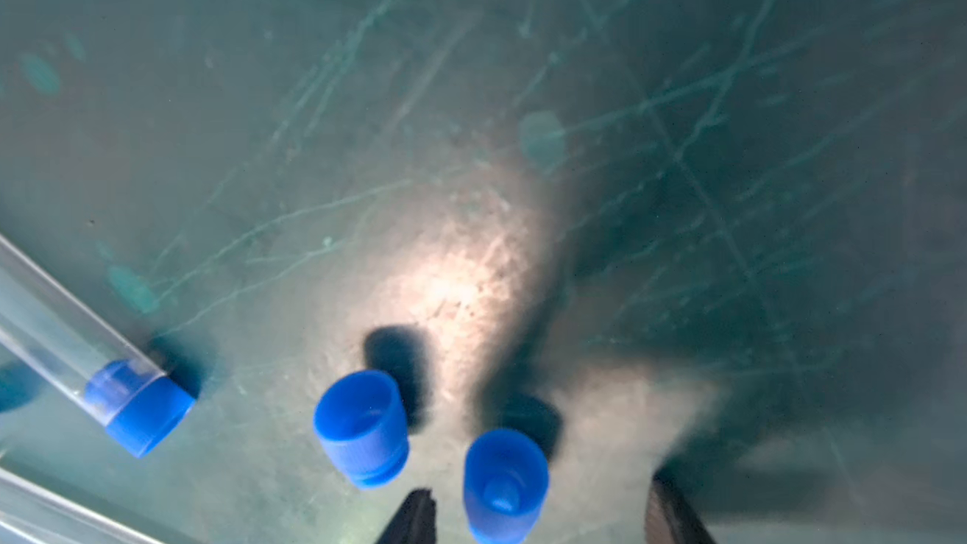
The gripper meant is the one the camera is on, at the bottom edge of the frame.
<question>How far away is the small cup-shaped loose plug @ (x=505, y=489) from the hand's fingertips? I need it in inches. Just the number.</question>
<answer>0.5</answer>
